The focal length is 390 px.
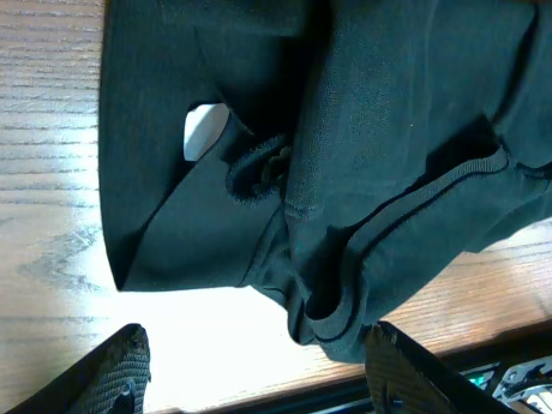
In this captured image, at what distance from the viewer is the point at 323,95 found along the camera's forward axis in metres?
0.173

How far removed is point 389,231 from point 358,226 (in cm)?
2.3

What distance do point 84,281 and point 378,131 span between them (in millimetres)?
177

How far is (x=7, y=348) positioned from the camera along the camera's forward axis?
219 mm

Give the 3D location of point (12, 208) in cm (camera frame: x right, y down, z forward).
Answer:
(-12.6, 0.1, 17.9)

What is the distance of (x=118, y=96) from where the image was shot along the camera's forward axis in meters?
0.168

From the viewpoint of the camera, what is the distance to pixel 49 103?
0.530ft

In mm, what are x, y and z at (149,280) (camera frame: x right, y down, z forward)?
(-72, 41, 218)

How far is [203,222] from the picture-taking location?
0.210 m

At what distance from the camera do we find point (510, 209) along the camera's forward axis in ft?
0.909

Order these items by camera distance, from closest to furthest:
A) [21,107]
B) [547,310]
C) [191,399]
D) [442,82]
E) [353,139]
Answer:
[21,107] → [353,139] → [442,82] → [191,399] → [547,310]

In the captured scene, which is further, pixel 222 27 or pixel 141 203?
pixel 141 203

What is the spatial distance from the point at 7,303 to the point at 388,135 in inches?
8.71

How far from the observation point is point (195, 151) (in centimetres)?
19.2

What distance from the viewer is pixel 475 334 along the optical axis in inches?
15.06

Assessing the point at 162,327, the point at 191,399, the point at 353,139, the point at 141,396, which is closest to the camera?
the point at 141,396

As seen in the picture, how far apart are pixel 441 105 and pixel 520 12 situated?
0.059 metres

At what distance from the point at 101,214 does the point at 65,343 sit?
9.7cm

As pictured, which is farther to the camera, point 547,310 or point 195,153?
point 547,310

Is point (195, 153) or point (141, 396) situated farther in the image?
point (195, 153)

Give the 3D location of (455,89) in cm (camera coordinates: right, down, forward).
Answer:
(10.0, -6.6, 22.2)

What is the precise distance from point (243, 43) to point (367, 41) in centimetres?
5.5

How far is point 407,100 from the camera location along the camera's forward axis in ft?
0.647
